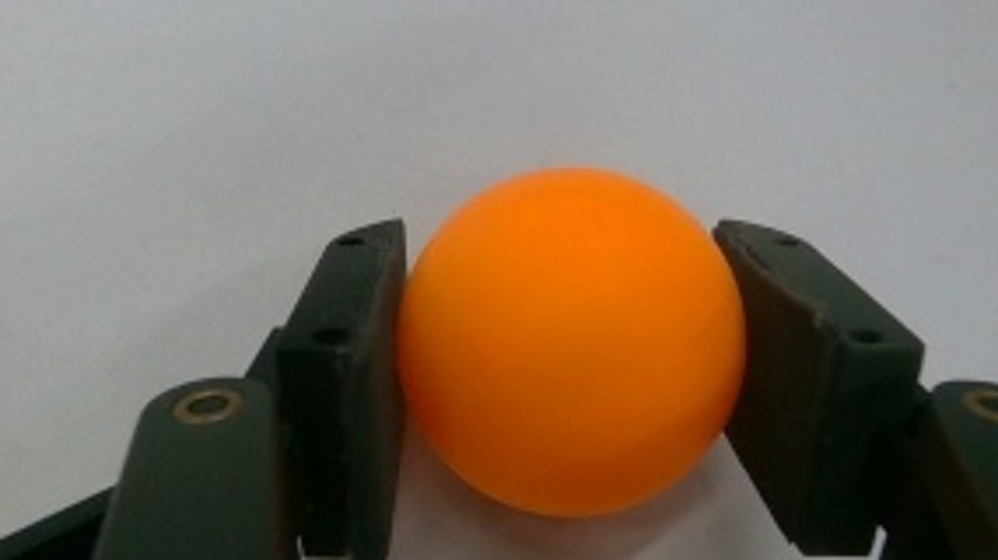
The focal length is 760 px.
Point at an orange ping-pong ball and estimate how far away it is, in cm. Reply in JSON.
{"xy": [569, 323], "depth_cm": 8.0}
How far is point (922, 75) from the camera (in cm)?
14.5
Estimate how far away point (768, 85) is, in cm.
13.8
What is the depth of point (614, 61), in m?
0.136
